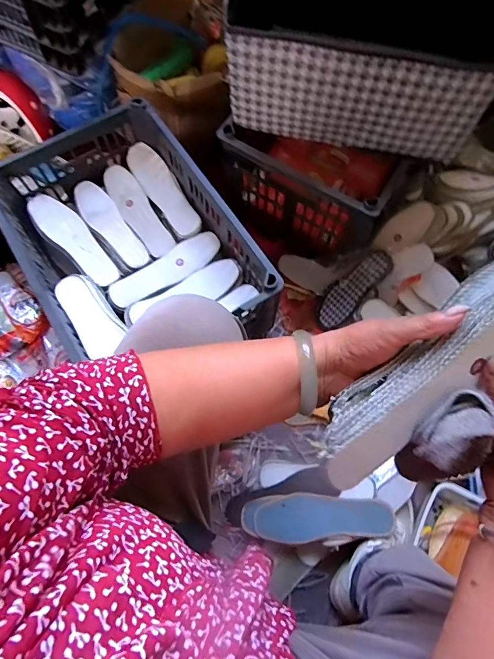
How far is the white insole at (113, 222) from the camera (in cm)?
77.6
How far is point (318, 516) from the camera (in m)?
0.716
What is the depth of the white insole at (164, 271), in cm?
74.6
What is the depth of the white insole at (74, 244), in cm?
75.1
